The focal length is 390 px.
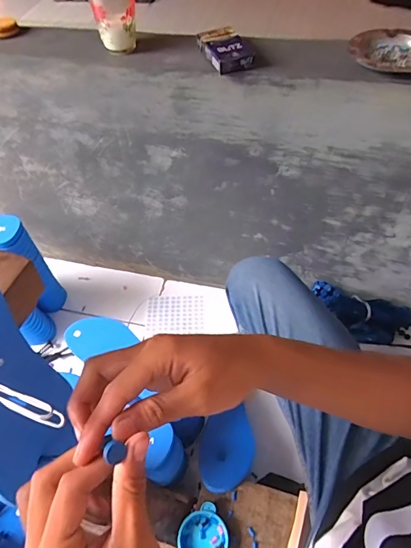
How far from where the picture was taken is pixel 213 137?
0.63 m

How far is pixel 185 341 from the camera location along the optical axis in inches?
10.99

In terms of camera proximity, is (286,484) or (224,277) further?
(224,277)

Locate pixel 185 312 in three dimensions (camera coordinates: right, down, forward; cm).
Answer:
(-4.6, 8.7, 89.7)

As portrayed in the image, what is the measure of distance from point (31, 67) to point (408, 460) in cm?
74.8

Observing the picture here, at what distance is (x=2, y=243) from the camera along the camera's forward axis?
709 mm

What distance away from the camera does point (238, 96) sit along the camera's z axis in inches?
22.29

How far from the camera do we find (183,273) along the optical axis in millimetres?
942

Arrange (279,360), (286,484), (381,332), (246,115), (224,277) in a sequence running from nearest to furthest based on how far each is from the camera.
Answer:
(279,360) < (246,115) < (286,484) < (381,332) < (224,277)

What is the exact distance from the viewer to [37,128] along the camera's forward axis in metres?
0.70

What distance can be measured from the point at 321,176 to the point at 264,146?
104 millimetres

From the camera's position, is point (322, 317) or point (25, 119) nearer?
point (322, 317)

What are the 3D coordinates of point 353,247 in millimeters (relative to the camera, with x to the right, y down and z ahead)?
(273, -50, 731)

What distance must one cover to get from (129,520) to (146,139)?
575 millimetres

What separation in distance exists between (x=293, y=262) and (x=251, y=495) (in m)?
0.43

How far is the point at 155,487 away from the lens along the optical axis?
1.916 feet

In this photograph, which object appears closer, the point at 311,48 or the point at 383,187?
the point at 311,48

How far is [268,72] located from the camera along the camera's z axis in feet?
1.73

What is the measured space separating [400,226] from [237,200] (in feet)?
0.92

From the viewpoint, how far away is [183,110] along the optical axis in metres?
0.60

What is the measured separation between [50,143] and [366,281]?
0.67 meters

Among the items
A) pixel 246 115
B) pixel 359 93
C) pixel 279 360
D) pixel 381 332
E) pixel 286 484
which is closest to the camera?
pixel 279 360

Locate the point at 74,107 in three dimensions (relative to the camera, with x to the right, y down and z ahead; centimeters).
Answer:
(-21.7, -27.7, 64.9)
